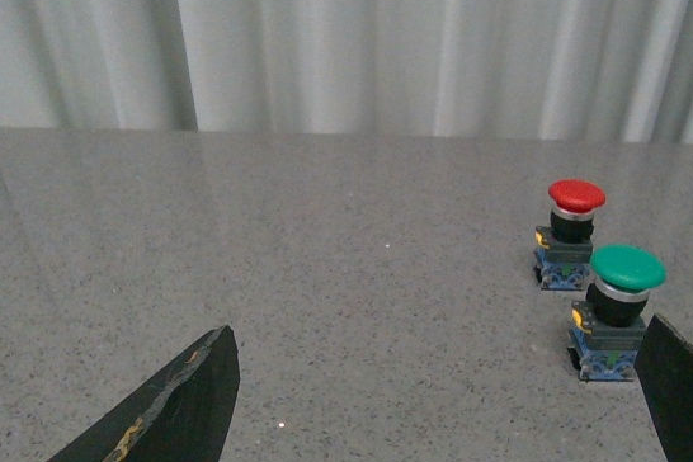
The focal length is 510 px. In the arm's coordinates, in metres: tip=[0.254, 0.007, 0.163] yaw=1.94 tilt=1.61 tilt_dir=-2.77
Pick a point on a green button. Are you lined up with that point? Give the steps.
Green button: at (620, 312)
Where the gripper would land if lowered straight down: below the image
Error right in the image ≈ 0.121 m
Error up in the image ≈ 0.141 m
Image right, in the arm's axes = (cos(yaw), sin(yaw)) = (cos(1.94), sin(1.94)) = (-0.361, 0.933)
Image up, in the arm's axes = (-sin(yaw), cos(yaw)) = (-0.933, -0.361)
Move = error right × image right + error up × image up = 0.121 × (-0.361, 0.933) + 0.141 × (-0.933, -0.361) = (-0.175, 0.062) m
Goal = tip + move = (0.254, 0.007) + (-0.175, 0.062) = (0.079, 0.069) m
Distance to move = √((-0.175)² + 0.062²) = 0.186 m
Lined up (within 0.02 m)? 0.186 ≥ 0.02, so no
